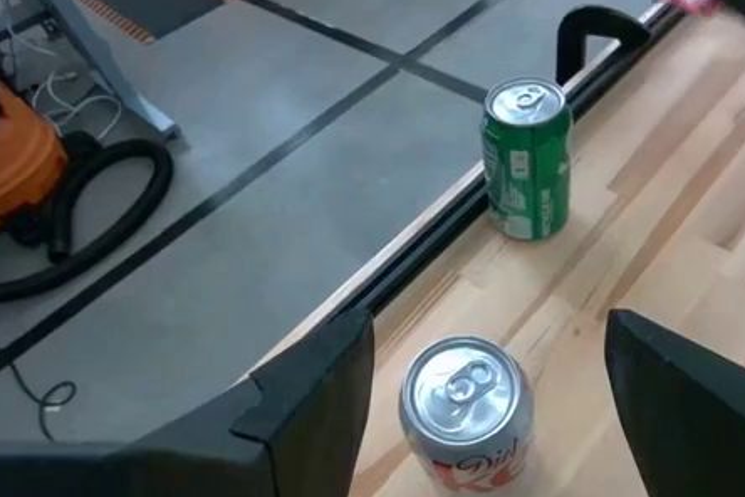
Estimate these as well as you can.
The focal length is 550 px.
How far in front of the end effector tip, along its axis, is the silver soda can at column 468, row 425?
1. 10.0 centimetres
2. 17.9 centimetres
1
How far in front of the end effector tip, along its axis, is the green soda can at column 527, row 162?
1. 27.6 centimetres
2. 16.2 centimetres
1
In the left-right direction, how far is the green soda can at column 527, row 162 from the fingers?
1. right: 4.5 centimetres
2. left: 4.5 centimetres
1
